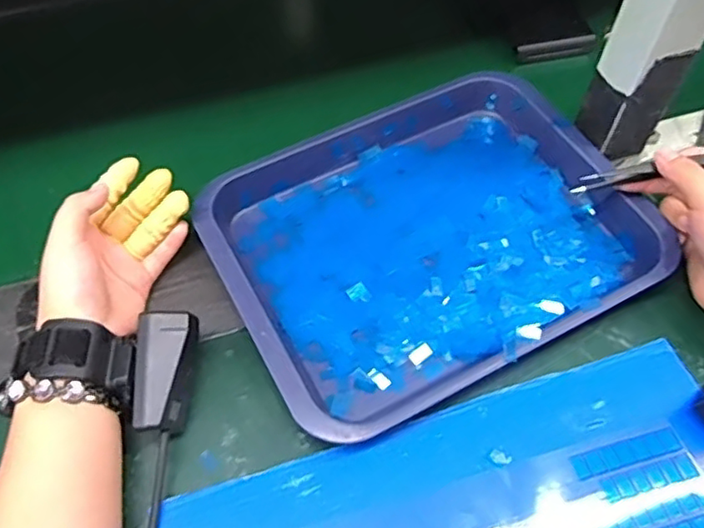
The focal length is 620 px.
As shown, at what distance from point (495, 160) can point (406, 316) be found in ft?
0.516

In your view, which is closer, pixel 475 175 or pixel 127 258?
pixel 127 258

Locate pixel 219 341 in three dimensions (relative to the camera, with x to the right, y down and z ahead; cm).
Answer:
(-8.8, 5.1, 41.1)

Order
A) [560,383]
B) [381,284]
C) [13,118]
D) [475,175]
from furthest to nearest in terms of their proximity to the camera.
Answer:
[13,118] > [475,175] > [381,284] > [560,383]

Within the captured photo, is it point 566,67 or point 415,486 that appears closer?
point 415,486

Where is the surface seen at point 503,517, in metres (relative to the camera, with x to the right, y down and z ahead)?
(0.085, 0.142, 0.352)

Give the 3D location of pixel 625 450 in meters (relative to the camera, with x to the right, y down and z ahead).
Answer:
(0.159, 0.108, 0.368)

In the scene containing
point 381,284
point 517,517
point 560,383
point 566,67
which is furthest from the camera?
point 566,67

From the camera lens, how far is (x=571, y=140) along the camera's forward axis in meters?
0.474

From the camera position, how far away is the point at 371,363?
0.399 metres

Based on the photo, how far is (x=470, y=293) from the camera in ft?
1.395

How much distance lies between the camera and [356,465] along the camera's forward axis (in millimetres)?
363

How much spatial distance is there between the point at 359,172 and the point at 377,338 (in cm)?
14.2

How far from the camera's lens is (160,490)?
0.355 meters

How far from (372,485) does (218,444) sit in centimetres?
9.5

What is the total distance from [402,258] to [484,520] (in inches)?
6.94

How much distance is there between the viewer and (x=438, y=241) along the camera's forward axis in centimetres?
44.6

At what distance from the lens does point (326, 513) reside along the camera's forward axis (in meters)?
0.348

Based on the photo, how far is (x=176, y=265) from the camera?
0.440 metres

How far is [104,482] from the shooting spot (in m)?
0.331

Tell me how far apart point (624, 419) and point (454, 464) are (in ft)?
0.352

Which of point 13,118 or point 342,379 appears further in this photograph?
point 13,118

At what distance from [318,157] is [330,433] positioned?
21.6 centimetres
